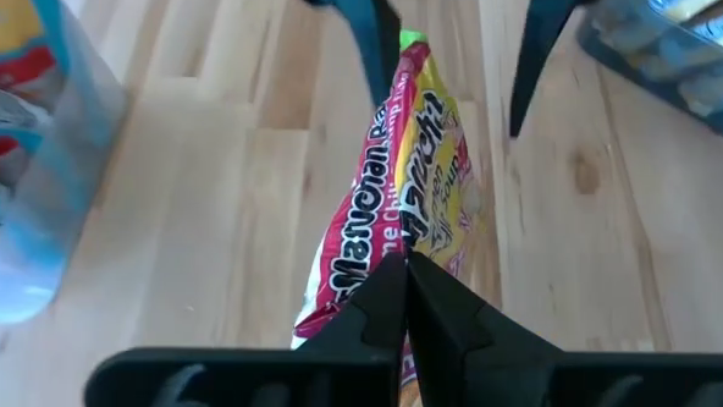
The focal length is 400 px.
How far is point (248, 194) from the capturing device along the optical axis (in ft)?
0.892

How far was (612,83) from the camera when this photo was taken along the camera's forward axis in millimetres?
299

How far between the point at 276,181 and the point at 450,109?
14.9 centimetres

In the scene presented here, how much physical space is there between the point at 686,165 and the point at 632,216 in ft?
0.206

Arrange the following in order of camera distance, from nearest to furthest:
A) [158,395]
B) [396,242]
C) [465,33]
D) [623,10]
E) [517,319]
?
[158,395], [396,242], [517,319], [623,10], [465,33]

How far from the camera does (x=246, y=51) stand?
0.319 metres

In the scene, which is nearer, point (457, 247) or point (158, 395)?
point (158, 395)

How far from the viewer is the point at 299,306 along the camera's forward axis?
0.243 metres

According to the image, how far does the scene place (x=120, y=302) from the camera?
247mm

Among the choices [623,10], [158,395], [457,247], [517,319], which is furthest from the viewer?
[623,10]

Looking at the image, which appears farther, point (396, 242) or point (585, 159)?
point (585, 159)

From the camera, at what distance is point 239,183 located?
0.275 metres

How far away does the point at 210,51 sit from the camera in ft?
1.049

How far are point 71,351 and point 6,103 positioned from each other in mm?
145

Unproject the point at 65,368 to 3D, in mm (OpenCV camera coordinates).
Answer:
(-172, 96, 233)

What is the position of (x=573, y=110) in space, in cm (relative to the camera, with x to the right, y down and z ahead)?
(15.9, -7.0, 29.1)

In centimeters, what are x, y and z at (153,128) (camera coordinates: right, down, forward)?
(-15.3, -5.5, 29.4)

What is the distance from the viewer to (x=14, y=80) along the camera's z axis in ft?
0.784

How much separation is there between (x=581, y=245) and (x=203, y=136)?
0.272 metres

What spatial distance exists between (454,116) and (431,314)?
0.109 meters

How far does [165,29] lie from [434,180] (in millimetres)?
300

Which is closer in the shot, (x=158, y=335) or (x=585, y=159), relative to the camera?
(x=158, y=335)

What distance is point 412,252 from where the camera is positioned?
10.7 centimetres
